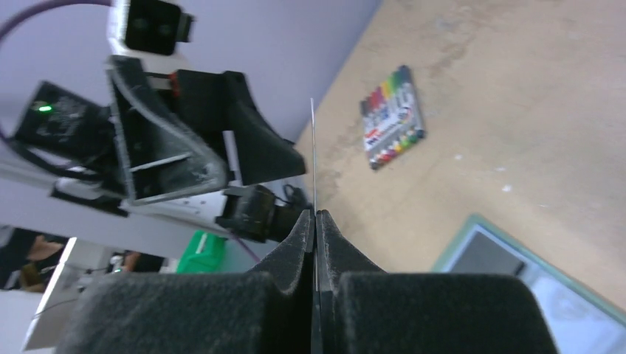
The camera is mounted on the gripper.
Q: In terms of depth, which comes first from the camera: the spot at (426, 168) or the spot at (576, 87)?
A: spot at (576, 87)
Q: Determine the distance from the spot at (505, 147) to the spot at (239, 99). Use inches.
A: 10.2
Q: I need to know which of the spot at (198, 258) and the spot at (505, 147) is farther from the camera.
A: spot at (198, 258)
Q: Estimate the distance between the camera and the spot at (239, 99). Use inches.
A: 10.3
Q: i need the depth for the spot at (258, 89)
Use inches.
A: 28.2
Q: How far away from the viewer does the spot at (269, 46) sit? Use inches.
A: 26.5
